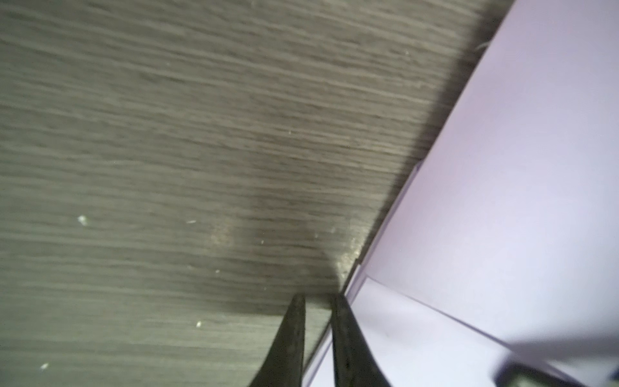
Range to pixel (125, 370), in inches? About 3.9 inches
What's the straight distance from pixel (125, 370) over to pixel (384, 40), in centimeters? About 16.6 centimeters
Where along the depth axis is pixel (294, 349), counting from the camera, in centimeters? About 6.4 centimeters
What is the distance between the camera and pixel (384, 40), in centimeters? About 6.9 centimeters
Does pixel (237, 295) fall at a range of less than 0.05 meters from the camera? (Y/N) N
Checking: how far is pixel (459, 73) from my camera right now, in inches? About 2.9 inches
